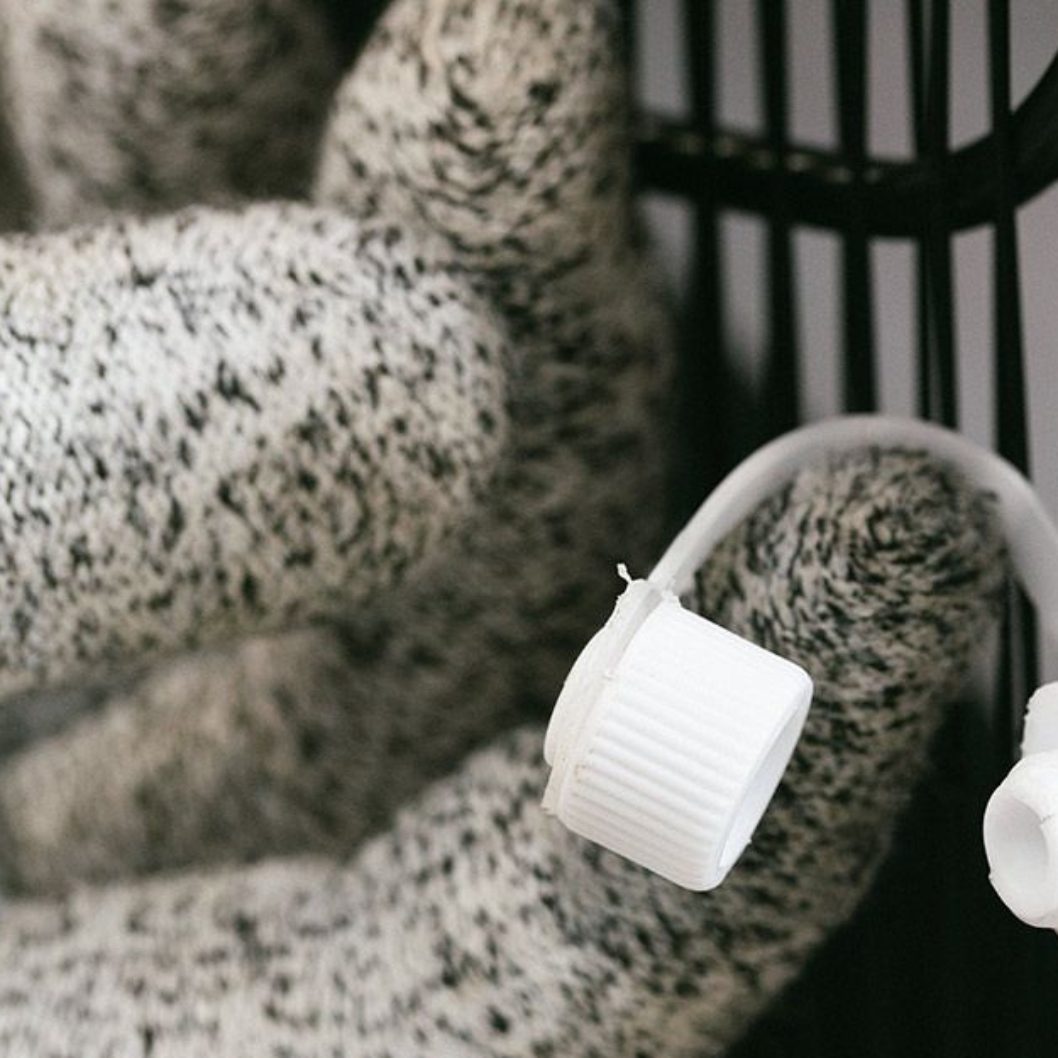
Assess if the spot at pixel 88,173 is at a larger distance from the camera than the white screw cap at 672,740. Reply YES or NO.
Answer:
YES
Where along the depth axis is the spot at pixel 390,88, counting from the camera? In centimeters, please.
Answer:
36.7cm, roughly.
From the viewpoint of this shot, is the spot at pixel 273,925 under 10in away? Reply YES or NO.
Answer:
NO
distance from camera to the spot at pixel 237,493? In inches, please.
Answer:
It's about 14.1in away.
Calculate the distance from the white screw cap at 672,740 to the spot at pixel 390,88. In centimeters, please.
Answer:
The distance is about 7.6cm.
